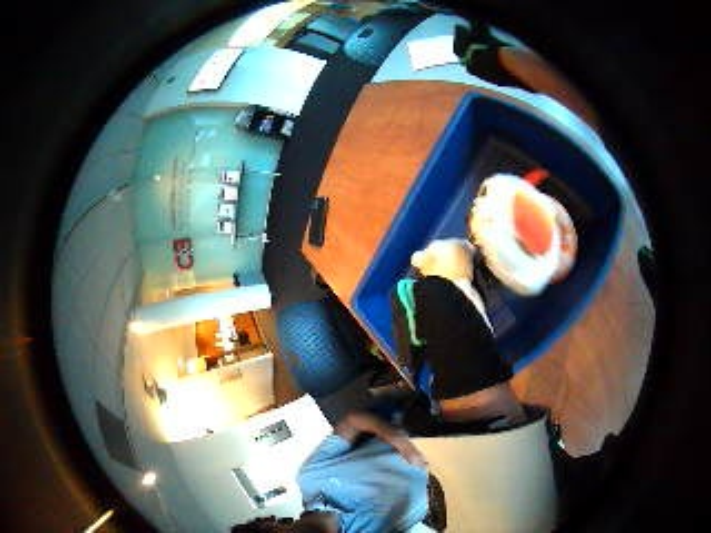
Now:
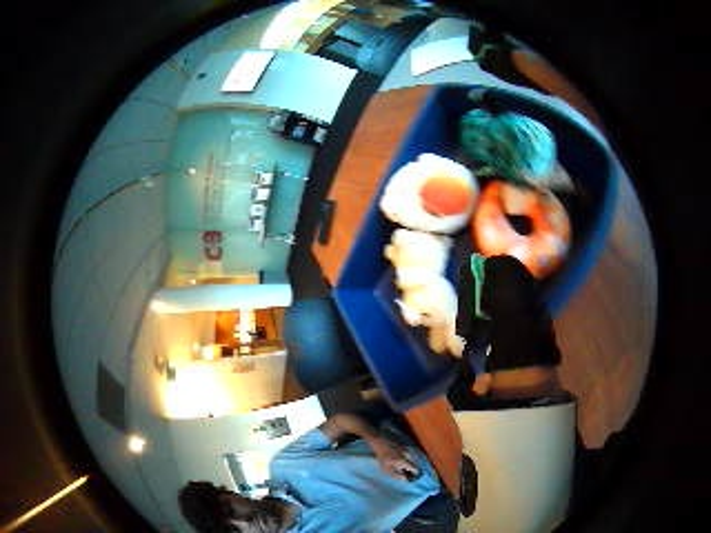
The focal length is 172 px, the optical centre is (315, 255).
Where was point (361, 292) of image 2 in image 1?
[375, 295]
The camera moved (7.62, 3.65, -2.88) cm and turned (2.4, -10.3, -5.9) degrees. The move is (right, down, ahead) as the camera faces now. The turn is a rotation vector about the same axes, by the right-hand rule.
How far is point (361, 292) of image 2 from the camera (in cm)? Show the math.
In image 1: (375, 295)
Lens distortion: small
With the camera's turn undone = (375, 295) rotated by (-2.4, 10.3, 5.9) degrees = (408, 315)
Parallax in x = 408 - 361 = 47 px
Pixels from centre = 408 - 315 = 93 px
Depth = (focal length * move right - pixels from centre * move ahead) / parallax = (172 * 7.62 - 93 * (-2.88)) / 47 = (1310.64 - (-267.84)) / 47 = 1578.48 / 47 = 33.6 cm
